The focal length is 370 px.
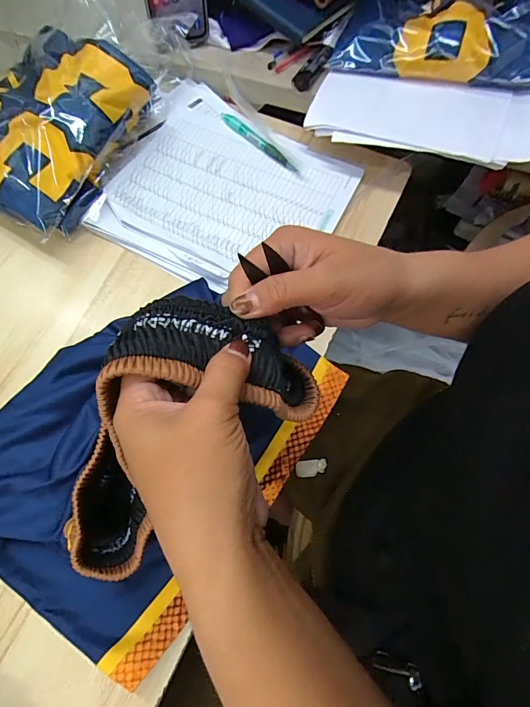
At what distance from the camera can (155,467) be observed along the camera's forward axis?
152 millimetres

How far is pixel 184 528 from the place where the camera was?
0.142 meters

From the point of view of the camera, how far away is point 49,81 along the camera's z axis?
419 millimetres

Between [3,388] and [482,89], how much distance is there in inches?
25.63

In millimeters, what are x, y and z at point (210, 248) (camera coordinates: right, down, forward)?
(-70, -125, 445)

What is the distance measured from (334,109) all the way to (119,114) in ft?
0.878

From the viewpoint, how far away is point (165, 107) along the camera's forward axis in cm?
52.3

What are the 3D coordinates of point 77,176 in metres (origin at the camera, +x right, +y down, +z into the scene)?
(-0.226, -0.209, 0.419)

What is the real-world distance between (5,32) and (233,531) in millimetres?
2068

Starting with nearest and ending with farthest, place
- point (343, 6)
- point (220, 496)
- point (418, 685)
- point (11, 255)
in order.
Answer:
point (220, 496) < point (418, 685) < point (11, 255) < point (343, 6)

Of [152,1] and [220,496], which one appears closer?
[220,496]

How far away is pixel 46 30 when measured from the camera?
448 mm

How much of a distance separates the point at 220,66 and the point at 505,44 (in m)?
0.341

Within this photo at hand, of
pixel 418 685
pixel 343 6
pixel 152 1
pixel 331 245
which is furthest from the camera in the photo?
pixel 343 6

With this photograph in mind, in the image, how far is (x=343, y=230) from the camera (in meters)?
0.486

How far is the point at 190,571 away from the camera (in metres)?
0.143

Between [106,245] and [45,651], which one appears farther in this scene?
[106,245]

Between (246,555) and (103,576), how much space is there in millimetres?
168

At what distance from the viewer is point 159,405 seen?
178 mm

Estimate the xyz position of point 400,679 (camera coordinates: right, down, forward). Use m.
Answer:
(0.086, 0.215, 0.252)

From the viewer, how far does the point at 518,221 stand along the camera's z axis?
70.0 centimetres

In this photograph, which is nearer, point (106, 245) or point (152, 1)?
point (106, 245)

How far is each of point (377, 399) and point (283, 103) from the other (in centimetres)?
41.9
